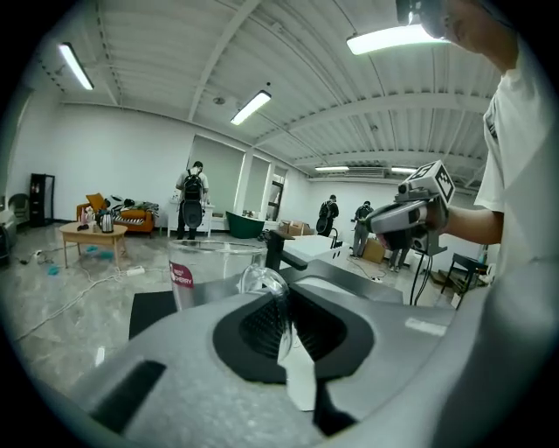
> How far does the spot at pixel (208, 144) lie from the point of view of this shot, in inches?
120in.
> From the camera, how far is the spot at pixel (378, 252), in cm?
327cm.
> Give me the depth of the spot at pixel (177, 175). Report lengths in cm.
266cm.
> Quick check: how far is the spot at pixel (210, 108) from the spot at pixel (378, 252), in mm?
5618mm.
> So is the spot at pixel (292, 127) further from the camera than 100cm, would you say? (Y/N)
Y.
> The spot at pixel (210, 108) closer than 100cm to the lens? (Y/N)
N.
